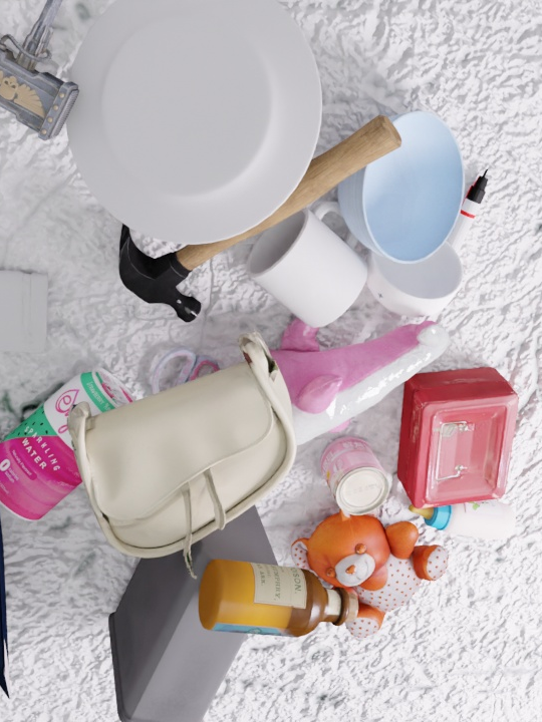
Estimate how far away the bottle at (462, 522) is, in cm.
117.5
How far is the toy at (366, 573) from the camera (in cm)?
114.3
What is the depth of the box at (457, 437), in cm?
110.1
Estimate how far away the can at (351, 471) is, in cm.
108.9
